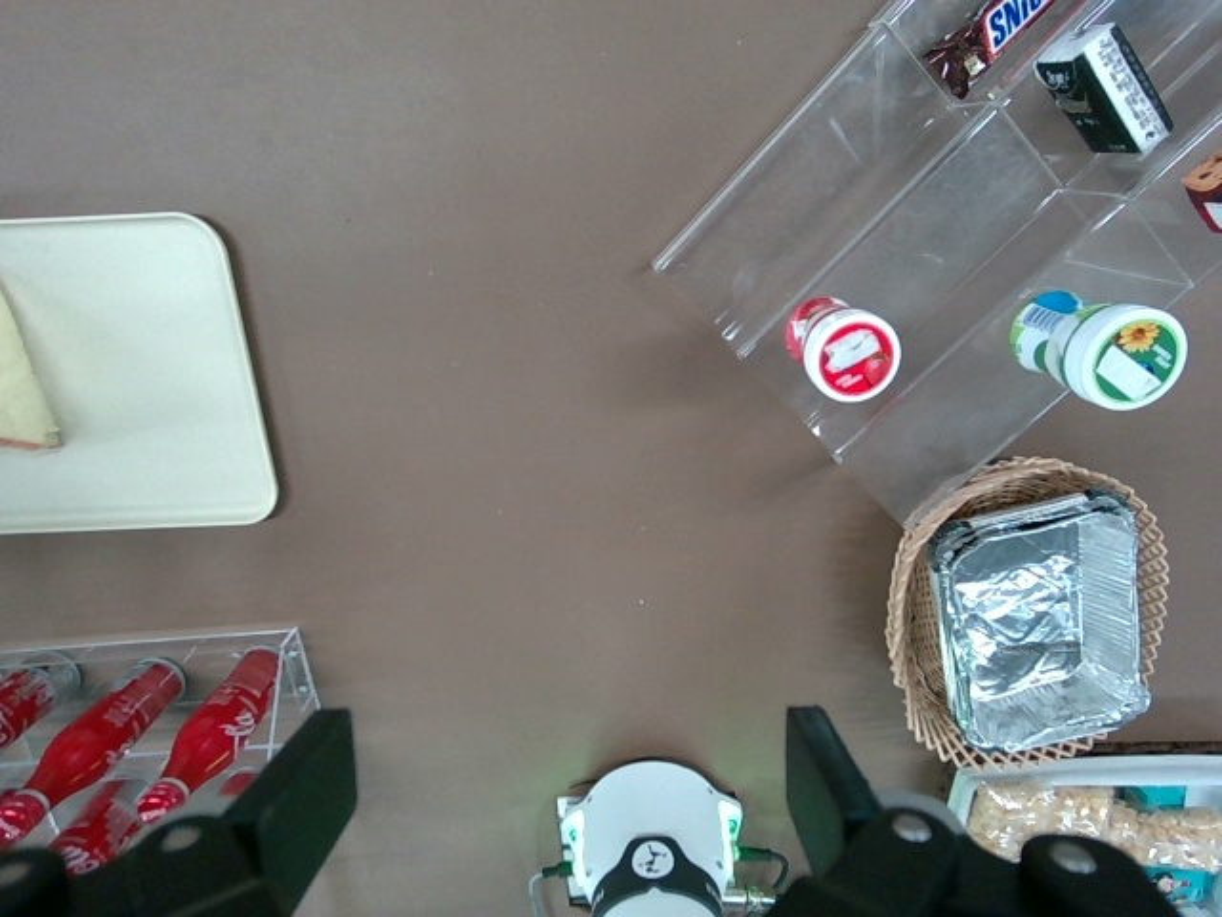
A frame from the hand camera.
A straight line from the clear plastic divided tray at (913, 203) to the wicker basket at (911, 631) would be thirty-five centimetres long.
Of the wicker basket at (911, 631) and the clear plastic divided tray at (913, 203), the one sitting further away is the wicker basket.
